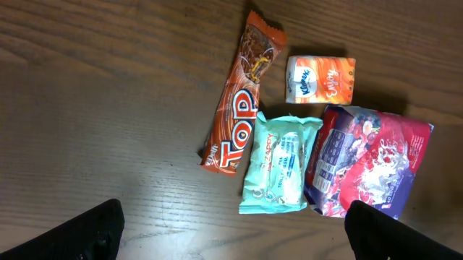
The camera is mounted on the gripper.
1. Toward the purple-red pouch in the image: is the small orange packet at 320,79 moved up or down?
down
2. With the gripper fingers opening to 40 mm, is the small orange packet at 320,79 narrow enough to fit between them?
no
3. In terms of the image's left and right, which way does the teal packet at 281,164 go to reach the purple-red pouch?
right
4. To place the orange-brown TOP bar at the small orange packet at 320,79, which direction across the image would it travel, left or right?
right
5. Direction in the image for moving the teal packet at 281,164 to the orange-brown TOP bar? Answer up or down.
up
